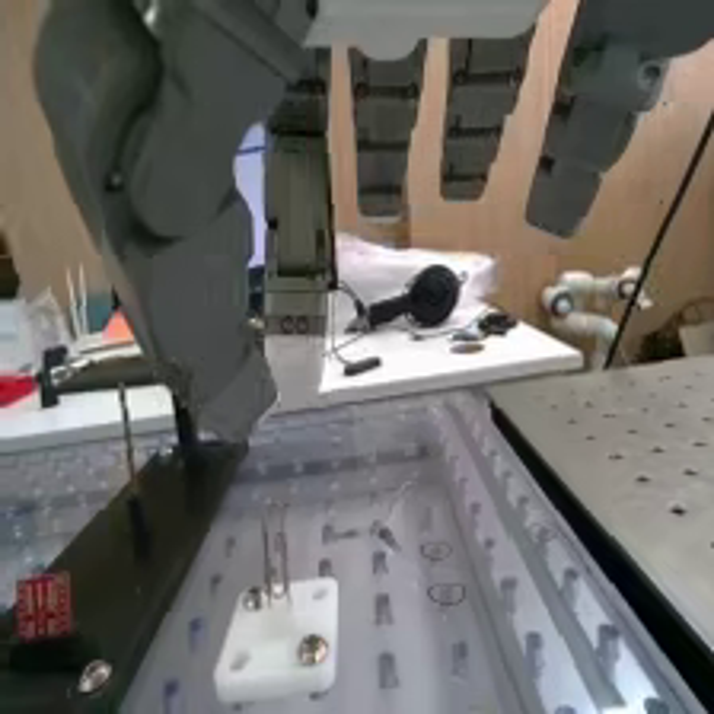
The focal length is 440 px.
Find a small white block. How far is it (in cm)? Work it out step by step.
Pixel: (278, 642)
Edge pixels: (224, 640), (336, 640)
Size in pixels = 336 - 224 = 112 px
True size ≈ 4.1 cm
Depth = focal length × true size / size in pixels = 440 × 4.1 / 112 = 16.1 cm
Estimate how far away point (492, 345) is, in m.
0.770
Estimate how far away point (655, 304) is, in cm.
274.6
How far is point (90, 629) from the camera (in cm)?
17.0
